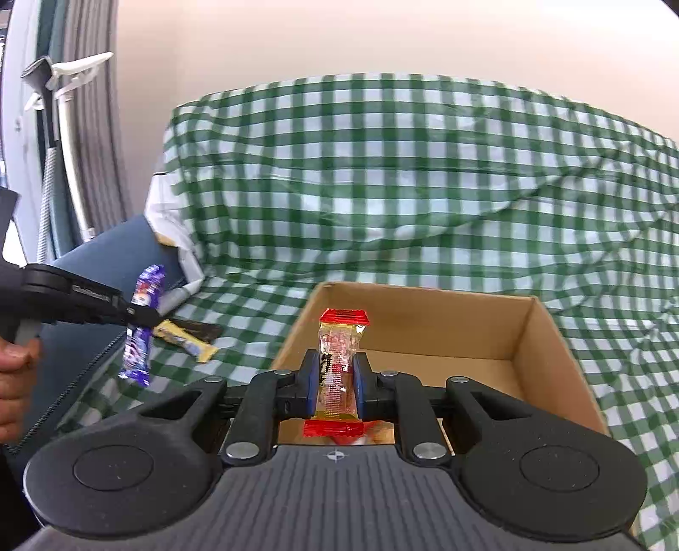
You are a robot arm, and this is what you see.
Q: In the actual world, the spot at column 430, row 236 is how far from the spot at column 401, row 132? Roughly is fine.
A: 21 cm
Q: what is distance of the spot at column 180, row 429 to the camera
Roughly is fine.
A: 6 cm
Q: Let me know the depth of the spot at column 509, row 313. Roughly is fine.
A: 36 cm
